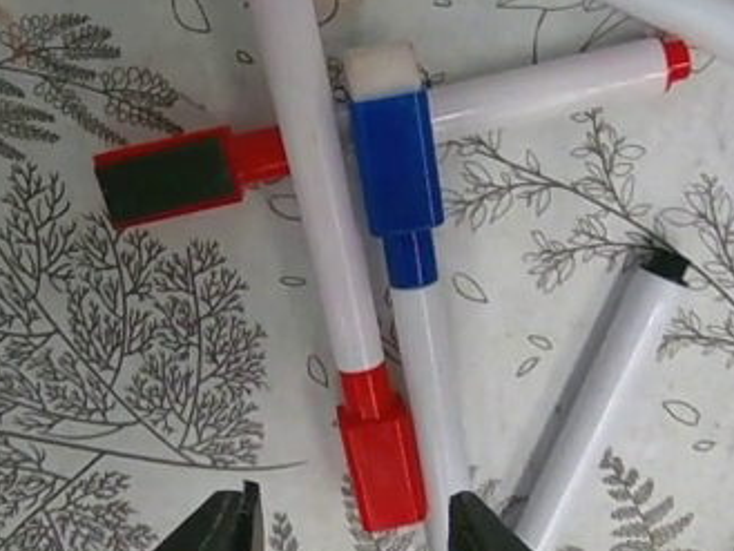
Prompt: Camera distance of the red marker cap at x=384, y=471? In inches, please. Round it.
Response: Its depth is about 7 in.

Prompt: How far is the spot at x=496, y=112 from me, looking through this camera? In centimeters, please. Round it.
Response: Close to 17 cm.

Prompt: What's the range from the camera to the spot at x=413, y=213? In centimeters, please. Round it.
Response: The spot at x=413, y=213 sits about 16 cm away.

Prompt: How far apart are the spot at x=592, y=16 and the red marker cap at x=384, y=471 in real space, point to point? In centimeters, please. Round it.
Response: approx 9 cm

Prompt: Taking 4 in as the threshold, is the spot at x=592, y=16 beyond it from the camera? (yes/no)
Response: yes

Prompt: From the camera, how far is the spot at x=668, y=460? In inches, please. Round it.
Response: I'd estimate 8 in.

